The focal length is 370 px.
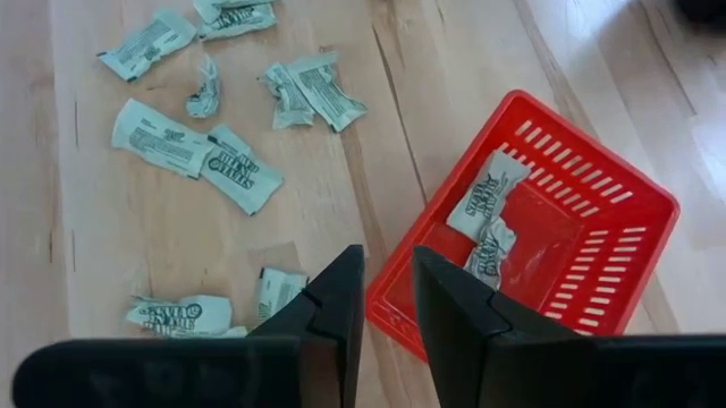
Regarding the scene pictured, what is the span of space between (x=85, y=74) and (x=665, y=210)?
36.5cm

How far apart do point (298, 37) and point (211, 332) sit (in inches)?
8.08

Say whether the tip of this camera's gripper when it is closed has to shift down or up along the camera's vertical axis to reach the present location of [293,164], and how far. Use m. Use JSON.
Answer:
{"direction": "up", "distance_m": 0.043}

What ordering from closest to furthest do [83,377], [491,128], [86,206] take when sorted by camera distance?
[83,377]
[491,128]
[86,206]

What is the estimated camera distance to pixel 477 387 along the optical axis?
67 millimetres

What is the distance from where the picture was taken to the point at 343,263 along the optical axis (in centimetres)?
9.2

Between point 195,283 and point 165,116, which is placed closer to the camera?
point 195,283

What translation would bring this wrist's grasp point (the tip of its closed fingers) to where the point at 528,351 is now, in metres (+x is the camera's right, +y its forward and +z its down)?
(0.013, -0.057, 0.003)

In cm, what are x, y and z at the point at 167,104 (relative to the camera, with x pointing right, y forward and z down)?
(-12.9, 24.5, -6.5)

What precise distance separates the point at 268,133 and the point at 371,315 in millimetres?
141

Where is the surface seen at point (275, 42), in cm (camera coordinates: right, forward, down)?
(-6.2, 26.4, -11.4)

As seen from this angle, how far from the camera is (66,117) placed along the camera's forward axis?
9.30 inches

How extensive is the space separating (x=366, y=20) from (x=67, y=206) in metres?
0.236

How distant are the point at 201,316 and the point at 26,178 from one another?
0.462 ft

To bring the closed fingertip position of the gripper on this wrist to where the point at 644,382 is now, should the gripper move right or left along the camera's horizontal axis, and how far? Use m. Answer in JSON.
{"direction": "right", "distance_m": 0.018}

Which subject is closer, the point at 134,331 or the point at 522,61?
the point at 134,331

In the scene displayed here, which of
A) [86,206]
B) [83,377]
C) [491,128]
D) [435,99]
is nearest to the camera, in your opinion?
[83,377]

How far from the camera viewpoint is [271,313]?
0.215m

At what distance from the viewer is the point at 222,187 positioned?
232 mm

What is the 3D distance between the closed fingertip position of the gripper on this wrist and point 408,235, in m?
0.073

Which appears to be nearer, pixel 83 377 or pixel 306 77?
pixel 83 377

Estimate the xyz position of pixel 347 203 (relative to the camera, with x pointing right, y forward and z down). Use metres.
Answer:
(-0.009, 0.240, 0.001)

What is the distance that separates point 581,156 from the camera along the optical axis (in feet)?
0.697

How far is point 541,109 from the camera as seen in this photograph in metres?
0.205

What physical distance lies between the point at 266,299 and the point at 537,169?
18.8 cm

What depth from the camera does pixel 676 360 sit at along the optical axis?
0.117 ft

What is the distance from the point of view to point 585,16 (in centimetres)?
29.8
